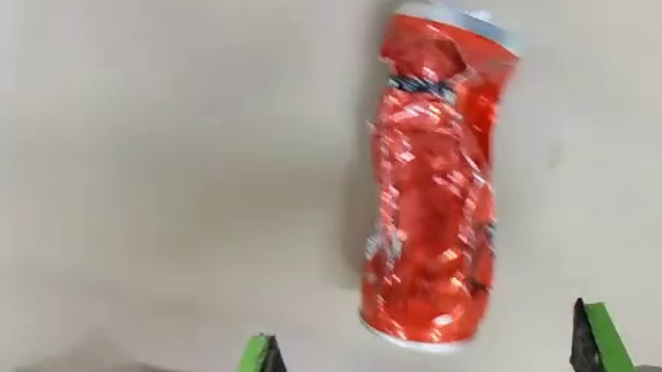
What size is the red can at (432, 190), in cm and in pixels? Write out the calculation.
True size: about 12.4 cm
Opposite edges: (414, 346), (454, 10)
Apparent size = sqrt((454 - 414)^2 + (346 - 10)^2) = 338 px
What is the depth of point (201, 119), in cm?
19.7
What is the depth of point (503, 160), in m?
0.237
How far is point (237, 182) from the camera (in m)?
0.207
